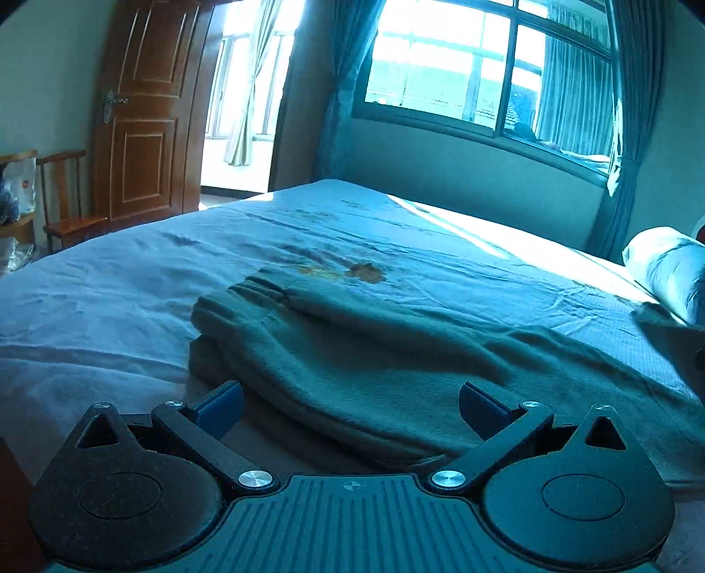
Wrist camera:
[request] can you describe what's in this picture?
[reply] a two-jawed gripper is held over a bed with a crumpled piece of fabric on it, in a room with a door, curtains and a window.
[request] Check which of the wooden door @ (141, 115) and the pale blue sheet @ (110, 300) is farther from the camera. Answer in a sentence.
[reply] Checking the wooden door @ (141, 115) against the pale blue sheet @ (110, 300), the farther from the camera turns out to be the wooden door.
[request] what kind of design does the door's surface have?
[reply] it has raised rectangular panels.
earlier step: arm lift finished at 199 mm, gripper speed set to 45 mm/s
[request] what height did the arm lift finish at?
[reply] 199 mm
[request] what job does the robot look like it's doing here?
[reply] folding or straightening clothing
